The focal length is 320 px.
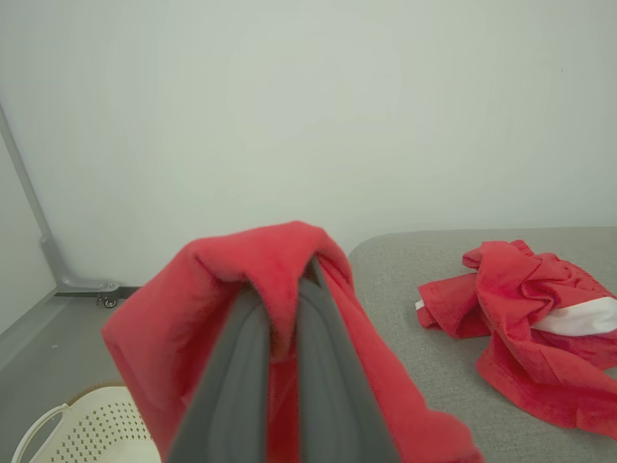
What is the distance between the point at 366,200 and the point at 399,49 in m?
0.337

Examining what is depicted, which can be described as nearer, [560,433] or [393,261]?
[560,433]

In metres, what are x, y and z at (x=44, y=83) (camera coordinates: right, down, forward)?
(-0.699, -0.396, 0.776)

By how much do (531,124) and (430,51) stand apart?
0.902 feet

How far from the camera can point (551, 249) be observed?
51.0 centimetres

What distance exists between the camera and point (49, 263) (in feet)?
3.127

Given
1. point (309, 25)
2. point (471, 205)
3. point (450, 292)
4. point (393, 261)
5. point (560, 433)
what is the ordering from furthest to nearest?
1. point (471, 205)
2. point (309, 25)
3. point (393, 261)
4. point (450, 292)
5. point (560, 433)

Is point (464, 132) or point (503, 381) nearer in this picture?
point (503, 381)

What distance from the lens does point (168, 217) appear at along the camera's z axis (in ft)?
3.000

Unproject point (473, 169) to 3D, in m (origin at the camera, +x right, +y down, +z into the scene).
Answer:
(0.386, -0.145, 0.815)

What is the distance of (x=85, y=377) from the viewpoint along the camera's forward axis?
2.437 ft

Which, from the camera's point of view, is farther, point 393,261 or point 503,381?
point 393,261

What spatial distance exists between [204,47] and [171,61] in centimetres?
8.9

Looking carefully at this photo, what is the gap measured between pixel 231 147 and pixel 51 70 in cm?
51.0

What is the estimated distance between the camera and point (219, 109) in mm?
783

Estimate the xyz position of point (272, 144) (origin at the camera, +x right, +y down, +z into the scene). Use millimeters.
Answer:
(-94, -219, 813)

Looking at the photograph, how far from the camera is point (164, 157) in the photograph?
0.840m

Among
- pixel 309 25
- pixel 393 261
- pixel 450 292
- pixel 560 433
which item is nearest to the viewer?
pixel 560 433

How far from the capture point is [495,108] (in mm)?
752

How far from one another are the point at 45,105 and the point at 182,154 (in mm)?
404

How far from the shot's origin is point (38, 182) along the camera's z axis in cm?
88.9

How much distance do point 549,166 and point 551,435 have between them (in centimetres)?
71.2

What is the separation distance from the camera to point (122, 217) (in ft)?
3.016
